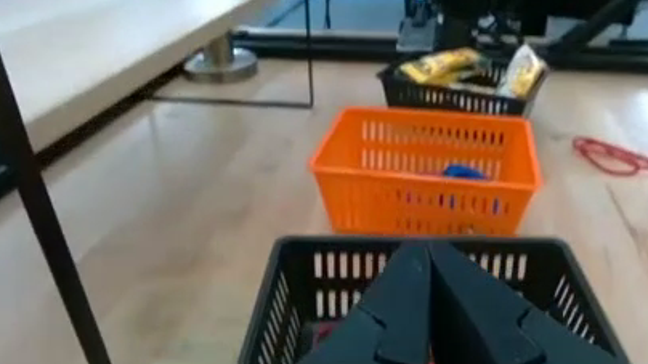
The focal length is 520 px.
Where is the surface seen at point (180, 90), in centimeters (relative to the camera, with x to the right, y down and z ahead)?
(-18.2, -11.8, 68.3)

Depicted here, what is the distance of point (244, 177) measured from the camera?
0.475 m

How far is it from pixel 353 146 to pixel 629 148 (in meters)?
0.283

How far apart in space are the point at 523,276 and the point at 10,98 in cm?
25.1

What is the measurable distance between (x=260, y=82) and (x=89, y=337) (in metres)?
0.506

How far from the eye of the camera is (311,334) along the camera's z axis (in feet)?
0.980

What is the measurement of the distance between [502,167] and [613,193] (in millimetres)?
98

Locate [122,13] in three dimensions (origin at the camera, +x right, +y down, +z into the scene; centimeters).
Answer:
(-13.7, -11.6, 36.6)

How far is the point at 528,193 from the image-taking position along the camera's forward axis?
12.64 inches

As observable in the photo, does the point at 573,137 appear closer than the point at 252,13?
No

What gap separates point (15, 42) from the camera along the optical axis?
305mm

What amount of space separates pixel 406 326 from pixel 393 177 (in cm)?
27.7

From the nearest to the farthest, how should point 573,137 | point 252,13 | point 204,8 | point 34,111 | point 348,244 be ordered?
point 34,111, point 348,244, point 204,8, point 252,13, point 573,137

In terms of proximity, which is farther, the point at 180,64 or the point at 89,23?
the point at 180,64

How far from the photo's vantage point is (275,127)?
571 mm

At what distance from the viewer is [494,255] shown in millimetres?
281

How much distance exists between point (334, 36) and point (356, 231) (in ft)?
1.721

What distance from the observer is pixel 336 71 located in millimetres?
739

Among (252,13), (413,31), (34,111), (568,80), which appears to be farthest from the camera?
(413,31)

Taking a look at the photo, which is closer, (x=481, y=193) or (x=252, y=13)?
(x=481, y=193)

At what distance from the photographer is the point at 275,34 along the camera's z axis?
84.1 centimetres

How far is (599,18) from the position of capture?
672 millimetres

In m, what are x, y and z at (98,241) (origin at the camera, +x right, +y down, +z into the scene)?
(-0.164, 0.043, 0.399)
